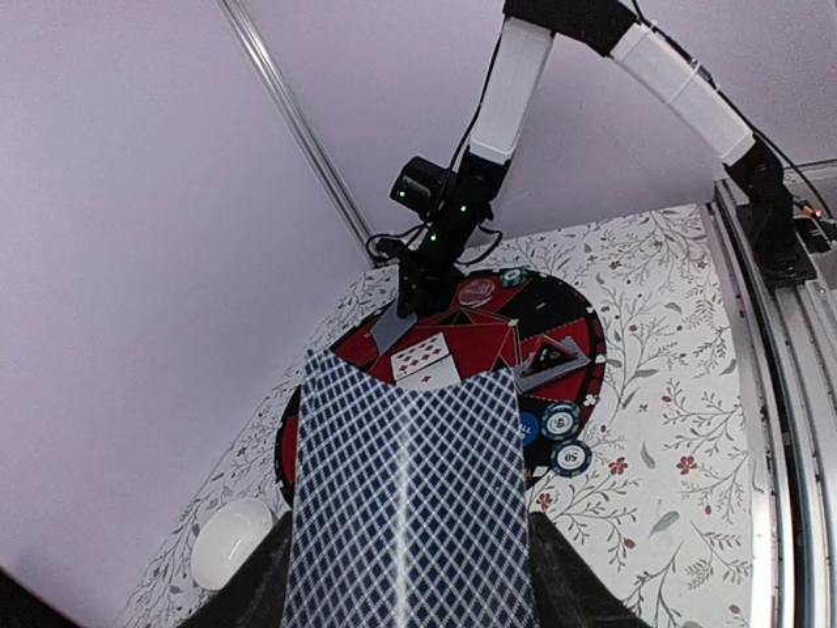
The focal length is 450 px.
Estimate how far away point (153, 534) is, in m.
0.522
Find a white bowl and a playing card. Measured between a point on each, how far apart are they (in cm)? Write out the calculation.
White bowl: pixel (239, 526), depth ≈ 44.3 cm
Playing card: pixel (432, 349), depth ≈ 62.4 cm
Gap across the image ≈ 29.5 cm
Depth gap = 62.4 − 44.3 = 18.1 cm
Total distance = √(gap across the image² + depth gap²) = √(29.5² + 18.1²) = 34.6 cm
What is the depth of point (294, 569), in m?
0.075
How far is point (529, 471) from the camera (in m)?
0.392
